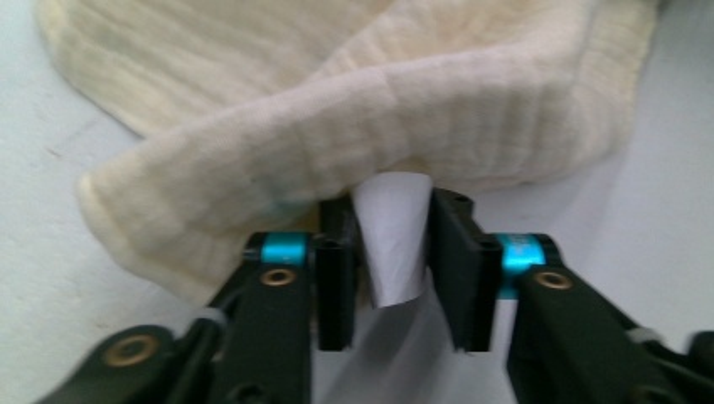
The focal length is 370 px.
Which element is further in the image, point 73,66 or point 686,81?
point 686,81

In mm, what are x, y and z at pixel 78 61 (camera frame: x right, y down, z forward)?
(-102, -52, 133)

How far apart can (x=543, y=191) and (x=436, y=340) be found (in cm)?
6.4

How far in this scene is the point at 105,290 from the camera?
0.10 m

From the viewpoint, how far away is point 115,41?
0.14 m

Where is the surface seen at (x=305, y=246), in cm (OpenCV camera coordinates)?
(-1.1, 1.0, 8.0)

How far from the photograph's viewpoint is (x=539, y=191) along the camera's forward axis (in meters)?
0.12

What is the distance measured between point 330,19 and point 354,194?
0.222ft

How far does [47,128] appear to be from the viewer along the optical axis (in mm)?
121

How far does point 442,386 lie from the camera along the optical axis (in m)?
0.10

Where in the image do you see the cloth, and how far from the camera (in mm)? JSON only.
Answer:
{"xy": [362, 108], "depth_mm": 82}

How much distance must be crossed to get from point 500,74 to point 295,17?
0.246 feet

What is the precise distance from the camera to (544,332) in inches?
2.36

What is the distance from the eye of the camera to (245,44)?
0.404 feet

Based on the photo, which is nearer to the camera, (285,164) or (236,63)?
(285,164)

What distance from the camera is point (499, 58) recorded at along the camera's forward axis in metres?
0.09

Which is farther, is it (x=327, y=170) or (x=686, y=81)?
(x=686, y=81)
